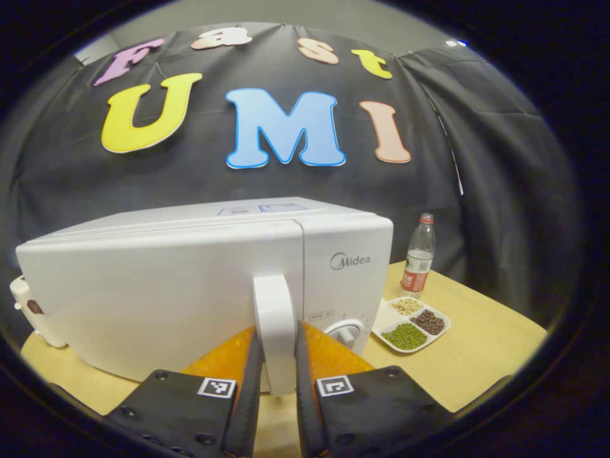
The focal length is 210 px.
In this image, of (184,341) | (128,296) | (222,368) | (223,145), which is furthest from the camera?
(223,145)

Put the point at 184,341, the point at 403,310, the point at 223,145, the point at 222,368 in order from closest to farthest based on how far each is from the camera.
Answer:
the point at 222,368 < the point at 184,341 < the point at 403,310 < the point at 223,145

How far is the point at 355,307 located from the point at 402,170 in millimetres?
708

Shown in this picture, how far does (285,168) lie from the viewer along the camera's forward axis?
1.859ft

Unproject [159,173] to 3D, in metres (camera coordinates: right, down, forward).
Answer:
(-0.393, -0.178, 0.433)

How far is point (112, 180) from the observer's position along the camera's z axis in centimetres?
36.6

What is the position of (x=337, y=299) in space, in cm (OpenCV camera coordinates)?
(2.7, 6.4, 15.4)

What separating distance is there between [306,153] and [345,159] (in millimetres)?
132

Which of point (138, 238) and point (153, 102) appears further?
point (153, 102)

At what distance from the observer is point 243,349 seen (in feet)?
0.313

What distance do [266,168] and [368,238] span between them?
47.5 centimetres

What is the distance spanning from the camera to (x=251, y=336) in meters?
0.110

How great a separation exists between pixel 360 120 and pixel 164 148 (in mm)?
646

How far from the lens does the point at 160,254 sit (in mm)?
106

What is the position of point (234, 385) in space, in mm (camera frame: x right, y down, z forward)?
(-26, 75, 57)

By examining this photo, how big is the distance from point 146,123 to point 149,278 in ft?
1.989

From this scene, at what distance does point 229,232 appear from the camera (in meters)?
0.120

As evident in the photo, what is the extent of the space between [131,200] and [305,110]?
0.615 m

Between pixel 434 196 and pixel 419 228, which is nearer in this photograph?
pixel 419 228

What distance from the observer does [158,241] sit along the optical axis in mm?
105

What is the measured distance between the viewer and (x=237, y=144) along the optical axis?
0.505 meters

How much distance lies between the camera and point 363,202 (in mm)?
657

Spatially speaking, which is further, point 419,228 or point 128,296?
point 419,228
